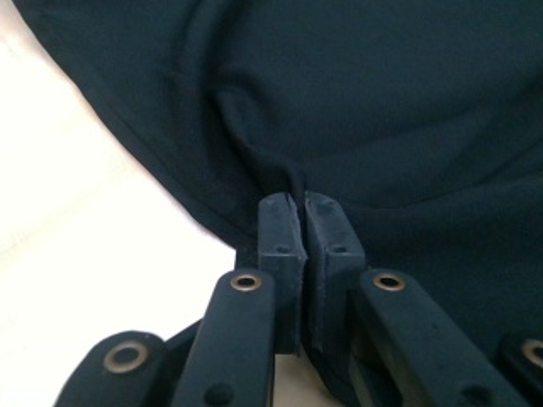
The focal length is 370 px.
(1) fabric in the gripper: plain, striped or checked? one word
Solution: Plain
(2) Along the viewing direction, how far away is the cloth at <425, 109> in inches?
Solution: 5.0
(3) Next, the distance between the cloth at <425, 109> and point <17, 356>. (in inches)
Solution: 6.0
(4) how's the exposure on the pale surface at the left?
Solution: It's very bright and looks washed out.
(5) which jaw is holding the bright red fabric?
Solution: Fabric's dark navy, held between both jaws
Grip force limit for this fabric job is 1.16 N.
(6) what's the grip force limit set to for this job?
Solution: The grip force limit is 1.16 N.
